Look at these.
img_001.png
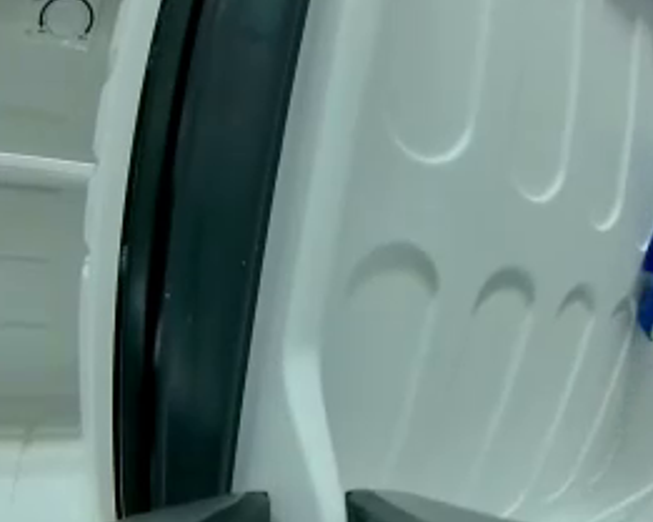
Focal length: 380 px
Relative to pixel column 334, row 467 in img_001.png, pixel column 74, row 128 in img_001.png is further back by 19.2 centimeters.
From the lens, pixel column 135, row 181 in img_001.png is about 9.6 centimeters away.
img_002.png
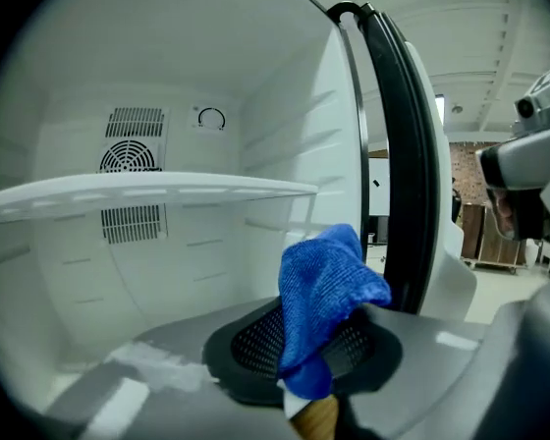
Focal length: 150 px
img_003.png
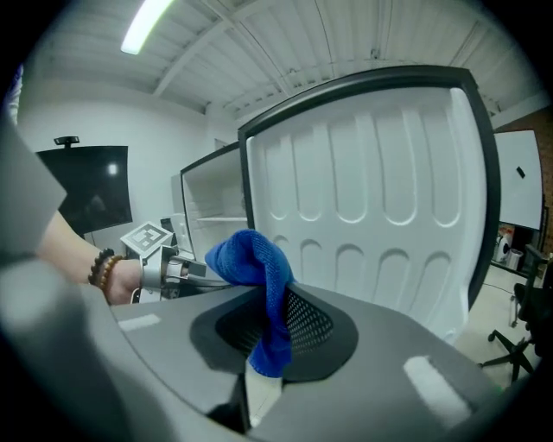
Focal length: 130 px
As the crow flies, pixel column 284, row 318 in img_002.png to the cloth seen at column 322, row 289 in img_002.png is 3.7 centimeters.
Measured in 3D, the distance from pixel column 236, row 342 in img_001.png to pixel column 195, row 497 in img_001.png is 5.8 centimeters.
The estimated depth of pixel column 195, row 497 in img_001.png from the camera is 10.7 centimeters.
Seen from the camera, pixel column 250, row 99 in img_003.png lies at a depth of 188.8 centimeters.
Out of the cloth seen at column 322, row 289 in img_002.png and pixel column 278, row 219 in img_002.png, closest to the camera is the cloth seen at column 322, row 289 in img_002.png.
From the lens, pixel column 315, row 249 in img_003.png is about 20.8 centimeters away.
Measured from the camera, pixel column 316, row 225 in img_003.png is 20.0 centimeters away.
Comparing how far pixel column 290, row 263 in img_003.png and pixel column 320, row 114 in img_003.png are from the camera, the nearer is pixel column 320, row 114 in img_003.png.
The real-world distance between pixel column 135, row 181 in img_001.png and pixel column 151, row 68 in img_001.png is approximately 3.2 centimeters.
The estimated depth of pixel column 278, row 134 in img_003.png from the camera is 20.5 centimeters.
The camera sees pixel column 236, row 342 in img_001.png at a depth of 10.6 centimeters.
